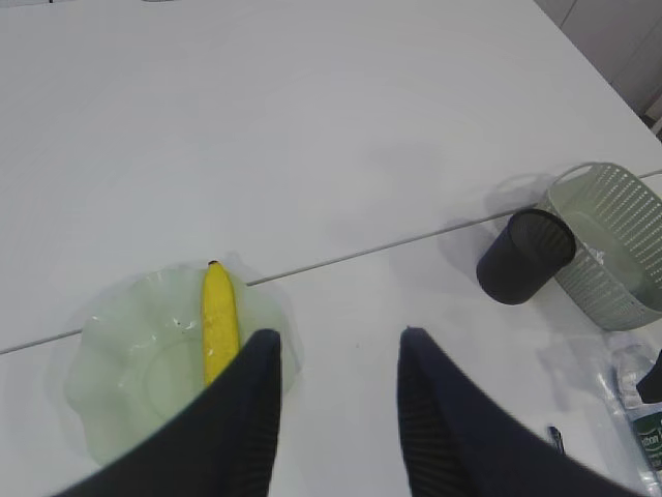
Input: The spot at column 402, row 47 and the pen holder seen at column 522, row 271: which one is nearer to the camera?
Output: The pen holder seen at column 522, row 271 is closer.
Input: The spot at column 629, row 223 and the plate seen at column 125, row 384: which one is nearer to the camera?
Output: The plate seen at column 125, row 384 is closer.
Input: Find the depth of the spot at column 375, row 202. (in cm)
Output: I'd say 72.7 cm.
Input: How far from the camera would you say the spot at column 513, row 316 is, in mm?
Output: I'd estimate 654 mm.
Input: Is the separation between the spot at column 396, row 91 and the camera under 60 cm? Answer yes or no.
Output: No.
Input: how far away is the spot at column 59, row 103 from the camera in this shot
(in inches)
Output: 29.5 in, roughly.
